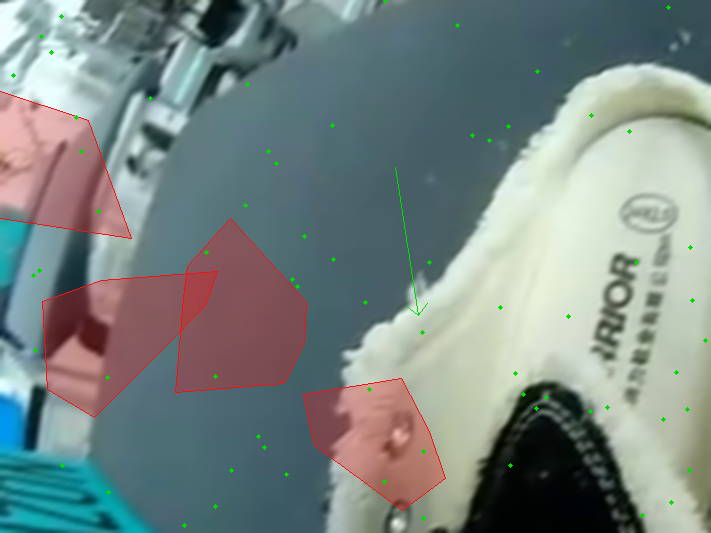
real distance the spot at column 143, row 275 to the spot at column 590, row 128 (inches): 18.7
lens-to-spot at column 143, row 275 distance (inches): 21.0
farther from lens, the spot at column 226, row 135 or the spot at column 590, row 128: spot at column 226, row 135
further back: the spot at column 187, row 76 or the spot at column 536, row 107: spot at column 187, row 76
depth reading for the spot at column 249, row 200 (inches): 15.7
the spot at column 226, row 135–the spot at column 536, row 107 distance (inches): 13.1
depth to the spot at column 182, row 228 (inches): 19.2
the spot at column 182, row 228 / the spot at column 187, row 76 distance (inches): 114.8
